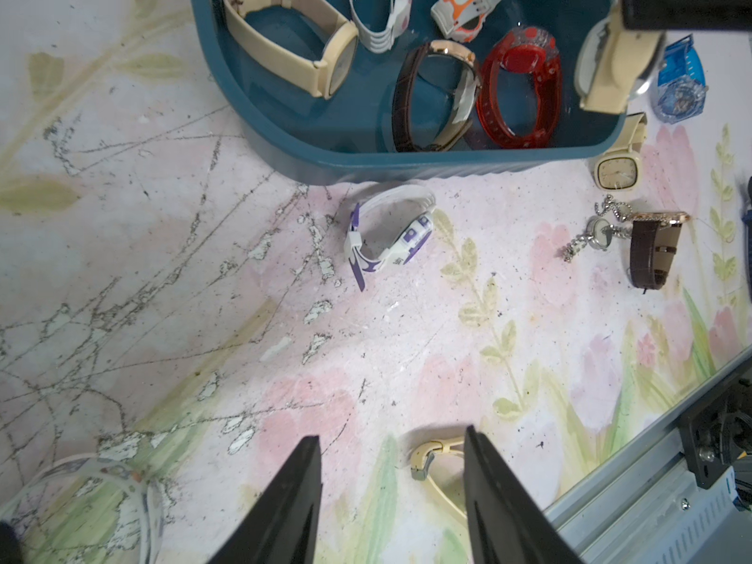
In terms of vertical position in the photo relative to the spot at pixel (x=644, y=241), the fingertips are further down.
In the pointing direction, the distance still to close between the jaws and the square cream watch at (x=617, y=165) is 21.6 cm.
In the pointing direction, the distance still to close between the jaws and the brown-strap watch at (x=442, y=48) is 15.4 cm.
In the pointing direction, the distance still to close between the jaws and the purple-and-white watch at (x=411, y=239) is 10.3 cm.
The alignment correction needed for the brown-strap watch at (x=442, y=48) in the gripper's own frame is 2.8 cm to the right and 11.5 cm up.
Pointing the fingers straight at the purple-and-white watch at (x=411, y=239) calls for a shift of 1.0 cm to the right and 2.5 cm up.
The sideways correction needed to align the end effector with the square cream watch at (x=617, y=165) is 19.1 cm to the right.
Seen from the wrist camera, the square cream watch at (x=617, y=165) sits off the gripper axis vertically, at 4.4 cm up.
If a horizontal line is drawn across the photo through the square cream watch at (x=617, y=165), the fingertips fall below it.
